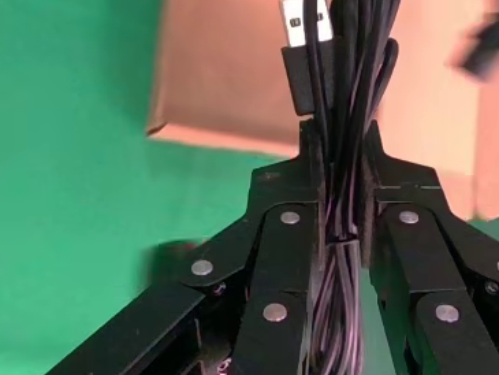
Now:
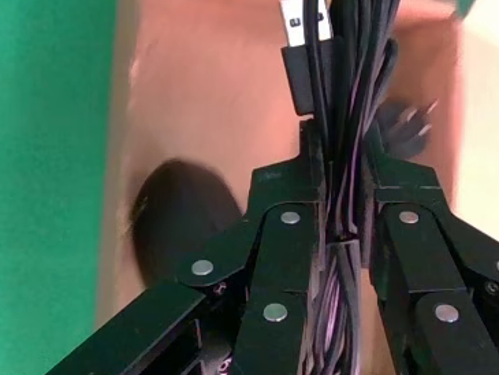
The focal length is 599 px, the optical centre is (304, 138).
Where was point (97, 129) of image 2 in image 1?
out of view
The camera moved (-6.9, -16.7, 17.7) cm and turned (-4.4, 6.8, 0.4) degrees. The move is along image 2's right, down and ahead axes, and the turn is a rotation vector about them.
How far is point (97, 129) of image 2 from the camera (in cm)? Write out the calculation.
In image 1: out of view, so can't triangulate
Depth ≈ 25.9 cm
